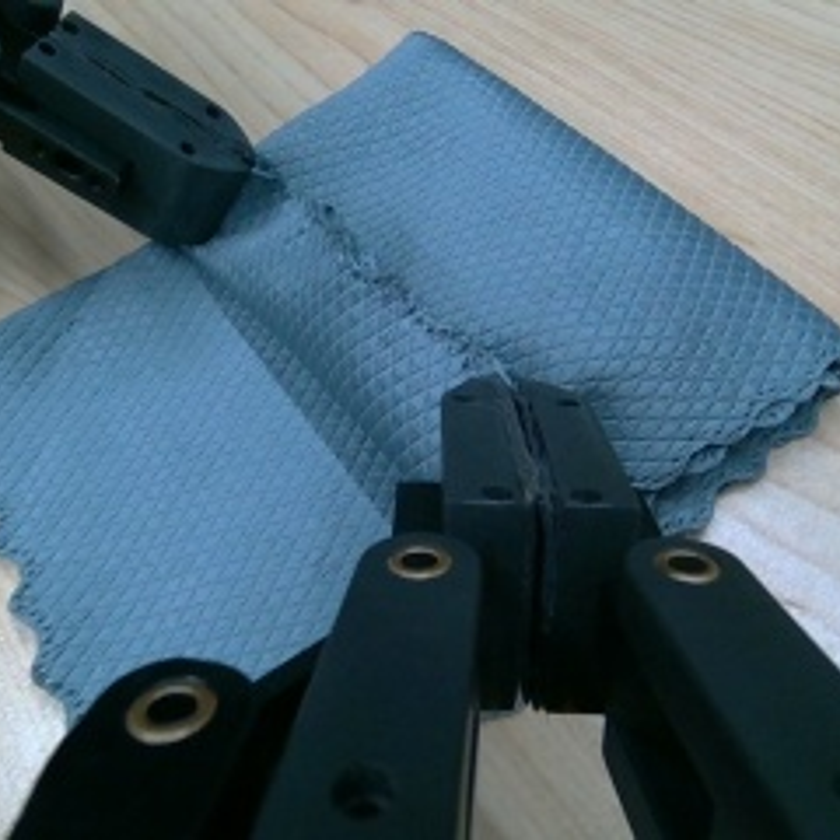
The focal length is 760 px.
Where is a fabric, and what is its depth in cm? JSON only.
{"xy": [194, 411], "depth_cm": 13.2}
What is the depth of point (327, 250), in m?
0.128
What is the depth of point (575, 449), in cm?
8.4
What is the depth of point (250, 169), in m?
0.142
